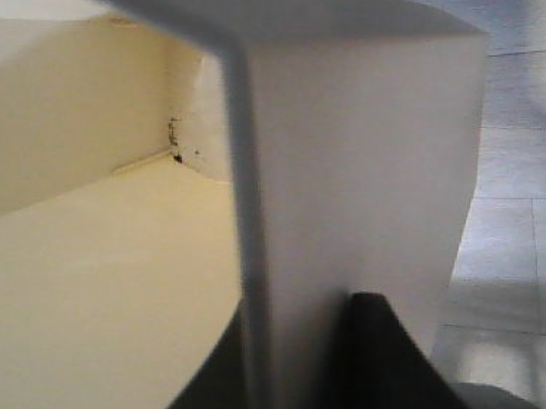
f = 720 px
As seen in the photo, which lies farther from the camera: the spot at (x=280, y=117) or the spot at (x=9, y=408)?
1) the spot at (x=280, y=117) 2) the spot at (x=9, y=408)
2
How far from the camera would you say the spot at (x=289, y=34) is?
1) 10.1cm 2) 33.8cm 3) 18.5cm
1
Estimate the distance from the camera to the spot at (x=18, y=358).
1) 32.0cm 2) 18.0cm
1
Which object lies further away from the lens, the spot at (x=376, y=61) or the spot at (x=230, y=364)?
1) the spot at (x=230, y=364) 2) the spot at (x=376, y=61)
2
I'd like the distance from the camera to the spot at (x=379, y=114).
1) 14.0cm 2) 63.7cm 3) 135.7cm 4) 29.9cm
1
